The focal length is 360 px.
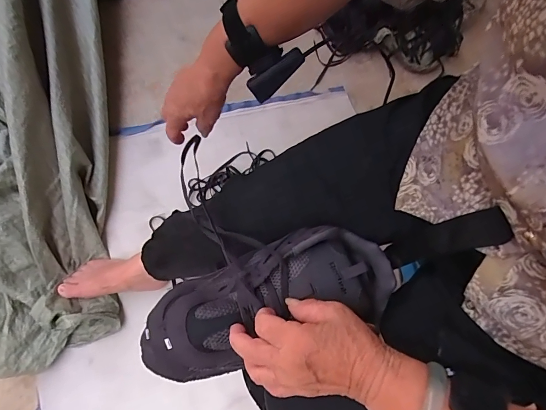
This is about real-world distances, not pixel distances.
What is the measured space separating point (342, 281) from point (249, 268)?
0.334 ft

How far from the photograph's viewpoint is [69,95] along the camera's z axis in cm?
73.1

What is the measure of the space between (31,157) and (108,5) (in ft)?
1.477

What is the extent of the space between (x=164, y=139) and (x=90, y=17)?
1.016 ft

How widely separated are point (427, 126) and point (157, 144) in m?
0.626

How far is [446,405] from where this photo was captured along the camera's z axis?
25.6 cm

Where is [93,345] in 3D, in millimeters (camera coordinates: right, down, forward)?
(-360, 282, 718)

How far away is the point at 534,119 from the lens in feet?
0.744

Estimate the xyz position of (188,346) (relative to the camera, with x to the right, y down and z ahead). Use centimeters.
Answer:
(-8.2, 13.8, 34.9)

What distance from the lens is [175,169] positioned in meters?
0.817

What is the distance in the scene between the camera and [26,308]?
2.321 feet

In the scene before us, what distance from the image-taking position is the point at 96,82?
793mm

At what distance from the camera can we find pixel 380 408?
0.277 meters

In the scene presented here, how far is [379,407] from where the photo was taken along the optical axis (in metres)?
0.278

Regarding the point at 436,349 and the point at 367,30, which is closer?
the point at 436,349

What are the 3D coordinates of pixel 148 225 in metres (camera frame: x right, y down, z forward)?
(-0.273, 0.044, 0.788)

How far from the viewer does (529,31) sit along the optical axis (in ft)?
0.646

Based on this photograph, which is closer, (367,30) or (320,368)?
(320,368)

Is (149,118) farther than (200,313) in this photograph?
Yes

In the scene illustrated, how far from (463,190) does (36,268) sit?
769 mm

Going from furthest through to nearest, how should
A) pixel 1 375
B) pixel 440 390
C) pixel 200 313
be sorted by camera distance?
1. pixel 1 375
2. pixel 200 313
3. pixel 440 390

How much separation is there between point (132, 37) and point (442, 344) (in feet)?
3.105

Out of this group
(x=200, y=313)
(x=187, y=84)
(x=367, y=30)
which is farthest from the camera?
(x=367, y=30)
